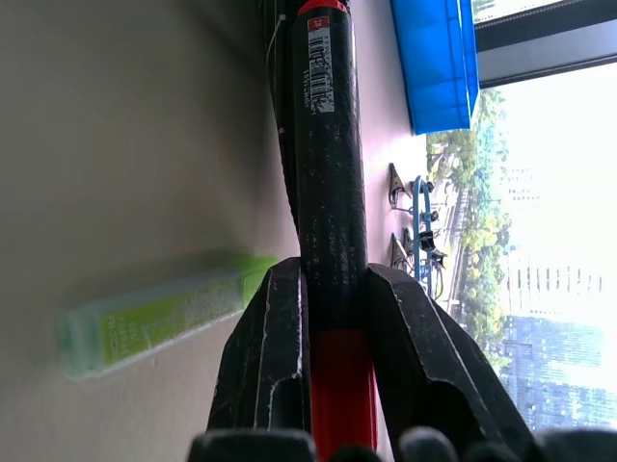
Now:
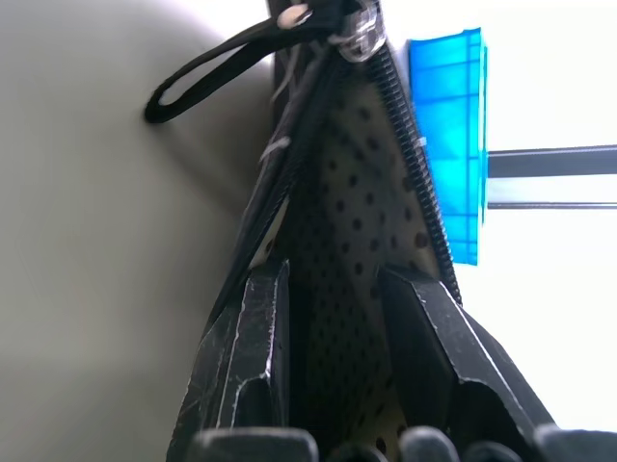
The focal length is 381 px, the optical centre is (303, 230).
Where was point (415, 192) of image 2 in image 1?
moved
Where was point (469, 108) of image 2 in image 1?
out of view
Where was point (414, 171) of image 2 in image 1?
moved
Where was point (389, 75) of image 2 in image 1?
out of view
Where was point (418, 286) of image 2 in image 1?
on the gripper
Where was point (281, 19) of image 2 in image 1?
out of view
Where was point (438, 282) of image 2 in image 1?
on the gripper
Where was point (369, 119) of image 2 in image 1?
out of view
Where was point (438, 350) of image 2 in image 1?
on the gripper
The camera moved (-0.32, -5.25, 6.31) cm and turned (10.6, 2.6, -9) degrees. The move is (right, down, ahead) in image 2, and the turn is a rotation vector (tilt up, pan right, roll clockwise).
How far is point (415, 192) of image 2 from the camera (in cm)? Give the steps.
Match in image 1: it moved, so can't triangulate
Estimated depth ≈ 8.6 cm
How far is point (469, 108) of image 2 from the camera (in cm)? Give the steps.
Match in image 1: out of view, so can't triangulate
Estimated depth ≈ 39.3 cm
